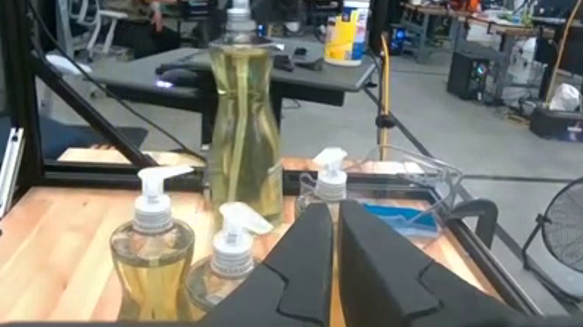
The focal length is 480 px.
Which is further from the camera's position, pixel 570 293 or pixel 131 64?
pixel 570 293

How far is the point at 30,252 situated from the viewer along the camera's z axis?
0.662m

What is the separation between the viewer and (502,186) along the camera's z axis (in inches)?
124.36

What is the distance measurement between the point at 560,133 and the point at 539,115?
227 mm

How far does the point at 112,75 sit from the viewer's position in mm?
1346

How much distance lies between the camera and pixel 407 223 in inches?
31.62

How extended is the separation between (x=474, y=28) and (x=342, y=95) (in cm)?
533.8

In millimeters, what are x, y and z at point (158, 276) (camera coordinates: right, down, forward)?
(-98, 82, 353)

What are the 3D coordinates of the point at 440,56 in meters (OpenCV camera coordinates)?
(2.031, -1.456, 6.425)

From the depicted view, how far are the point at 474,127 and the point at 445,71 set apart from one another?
7.324 ft

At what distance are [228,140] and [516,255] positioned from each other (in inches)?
90.44

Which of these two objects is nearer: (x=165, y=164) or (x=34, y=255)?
(x=34, y=255)

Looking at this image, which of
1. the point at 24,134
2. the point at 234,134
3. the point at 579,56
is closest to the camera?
the point at 234,134

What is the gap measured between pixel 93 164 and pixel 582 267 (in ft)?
6.817

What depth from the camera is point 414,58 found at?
6589mm

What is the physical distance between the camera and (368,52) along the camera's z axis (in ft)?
4.905

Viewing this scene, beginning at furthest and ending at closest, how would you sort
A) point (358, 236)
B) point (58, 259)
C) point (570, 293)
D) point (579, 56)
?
point (579, 56)
point (570, 293)
point (58, 259)
point (358, 236)

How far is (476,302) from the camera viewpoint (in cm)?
6.3

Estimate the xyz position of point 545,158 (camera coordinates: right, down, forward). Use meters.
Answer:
(1.983, -0.043, 3.717)

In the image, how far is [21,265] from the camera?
633mm

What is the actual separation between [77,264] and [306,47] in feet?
3.324

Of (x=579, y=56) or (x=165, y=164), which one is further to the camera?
(x=579, y=56)

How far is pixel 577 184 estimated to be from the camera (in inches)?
79.81
